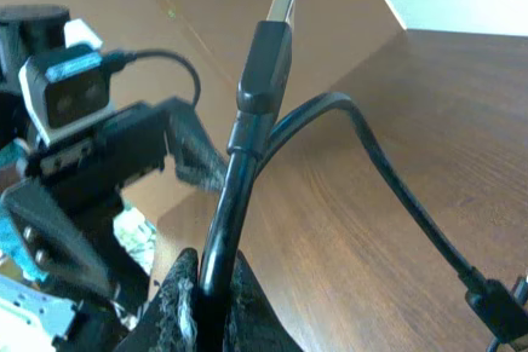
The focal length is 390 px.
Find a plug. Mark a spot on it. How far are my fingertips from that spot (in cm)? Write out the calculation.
Where the fingertips would meet: at (210, 276), depth ≈ 9.5 cm
Plug: at (500, 311), depth ≈ 27.6 cm
Forward = object depth - fingertip depth = 27.6 - 9.5 = 18.1 cm
Right of the fingertips ≈ 20.5 cm
Down from the fingertips ≈ 9.2 cm
Total distance = √(forward² + right² + down²) = √(18.1² + 20.5² + 9.2²) = 28.9 cm
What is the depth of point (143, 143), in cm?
28.8
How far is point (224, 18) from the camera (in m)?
0.92
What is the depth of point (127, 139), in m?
0.28
